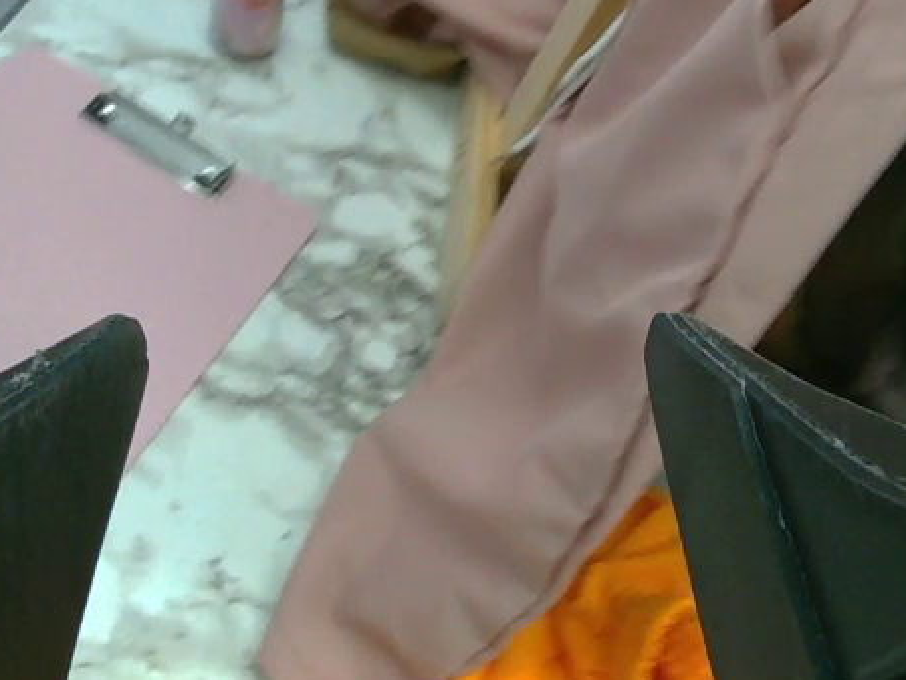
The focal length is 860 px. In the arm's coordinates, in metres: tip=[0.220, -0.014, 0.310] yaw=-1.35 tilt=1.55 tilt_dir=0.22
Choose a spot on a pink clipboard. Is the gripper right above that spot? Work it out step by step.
Pink clipboard: pixel (16, 226)
Going straight down, the gripper lands at: (198, 677)
Offset right in the image ≈ -0.134 m
Offset up in the image ≈ 0.214 m
Image right, in the arm's axes = (cos(yaw), sin(yaw)) = (cos(-1.35), sin(-1.35)) = (0.219, -0.976)
Image up, in the arm's axes = (-sin(yaw), cos(yaw)) = (0.976, 0.219)
Move = offset right × image right + offset up × image up = -0.134 × (0.219, -0.976) + 0.214 × (0.976, 0.219) = (0.180, 0.178) m
New position = tip + move = (0.220, -0.014) + (0.180, 0.178) = (0.400, 0.164) m
Length of the move = √(0.180² + 0.178²) = 0.253 m
Lined up (within 0.02 m)? 0.253 ≥ 0.02, so no
